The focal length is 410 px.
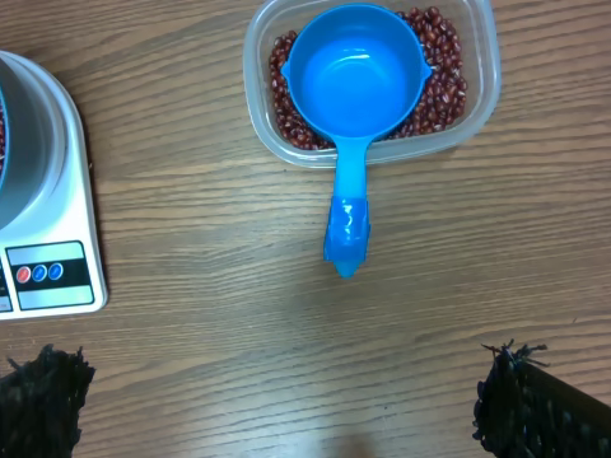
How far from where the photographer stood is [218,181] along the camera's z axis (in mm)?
342

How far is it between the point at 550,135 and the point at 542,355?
17.8 cm

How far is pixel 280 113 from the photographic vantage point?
300 millimetres

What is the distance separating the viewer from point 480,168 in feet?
1.10

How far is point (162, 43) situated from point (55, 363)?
320 mm

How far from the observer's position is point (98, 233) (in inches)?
13.66

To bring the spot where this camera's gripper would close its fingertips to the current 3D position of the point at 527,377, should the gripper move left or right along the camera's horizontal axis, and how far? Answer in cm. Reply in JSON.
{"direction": "right", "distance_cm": 4.8}

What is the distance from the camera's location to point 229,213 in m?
0.34

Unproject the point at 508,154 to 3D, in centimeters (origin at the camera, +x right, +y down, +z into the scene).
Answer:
(16.1, -5.9, 33.4)

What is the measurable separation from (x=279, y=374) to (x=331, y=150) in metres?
0.20

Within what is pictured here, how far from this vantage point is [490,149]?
0.33 metres

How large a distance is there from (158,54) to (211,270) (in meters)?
0.19

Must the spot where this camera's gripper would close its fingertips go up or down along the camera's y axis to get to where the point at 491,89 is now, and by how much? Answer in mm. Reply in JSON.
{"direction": "up", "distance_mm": 121}

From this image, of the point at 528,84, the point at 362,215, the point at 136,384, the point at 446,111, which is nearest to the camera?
the point at 362,215

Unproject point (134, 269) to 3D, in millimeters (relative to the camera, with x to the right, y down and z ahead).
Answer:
(-147, 34, 348)

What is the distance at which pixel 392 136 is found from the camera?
29.0cm

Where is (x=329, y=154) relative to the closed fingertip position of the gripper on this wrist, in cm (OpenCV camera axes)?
(1.9, -8.2, 17.2)

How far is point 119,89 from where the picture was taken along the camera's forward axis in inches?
13.37

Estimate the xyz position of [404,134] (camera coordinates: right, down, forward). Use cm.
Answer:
(6.8, -6.6, 29.0)

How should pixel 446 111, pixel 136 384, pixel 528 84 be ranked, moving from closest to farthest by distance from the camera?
pixel 446 111
pixel 528 84
pixel 136 384

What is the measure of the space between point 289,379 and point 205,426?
8.6 cm

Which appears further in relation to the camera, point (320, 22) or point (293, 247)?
point (293, 247)

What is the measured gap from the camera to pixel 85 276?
0.33m

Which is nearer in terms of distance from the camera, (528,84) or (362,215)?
(362,215)

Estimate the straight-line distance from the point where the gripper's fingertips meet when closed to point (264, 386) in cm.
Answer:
27.7

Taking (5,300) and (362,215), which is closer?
(362,215)

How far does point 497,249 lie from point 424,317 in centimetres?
8.0
